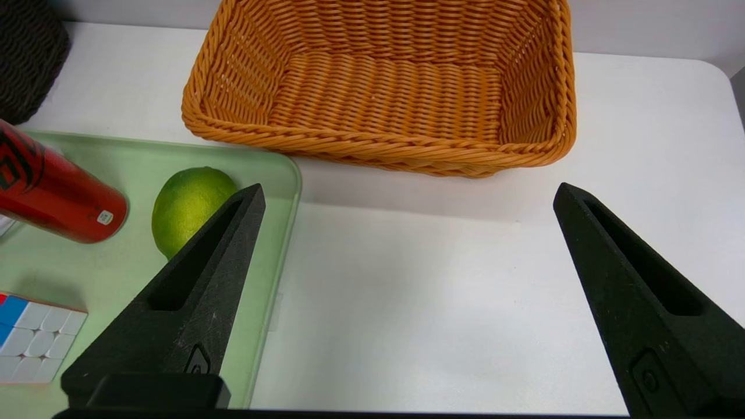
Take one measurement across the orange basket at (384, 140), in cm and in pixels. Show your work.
Real size: about 29.7 cm
Edge pixels: (184, 89), (574, 89)
Apparent size = 574 - 184 = 390 px
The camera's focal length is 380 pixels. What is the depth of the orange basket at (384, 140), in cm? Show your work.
Distance from the camera = focal length * real size / apparent size = 380 * 29.7 / 390 = 28.9 cm
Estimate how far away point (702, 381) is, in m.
0.06
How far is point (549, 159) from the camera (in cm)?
25.5
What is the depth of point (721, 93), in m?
0.38
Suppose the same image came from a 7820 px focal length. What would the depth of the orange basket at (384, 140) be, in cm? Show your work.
Distance from the camera = focal length * real size / apparent size = 7820 * 29.7 / 390 = 595.5 cm
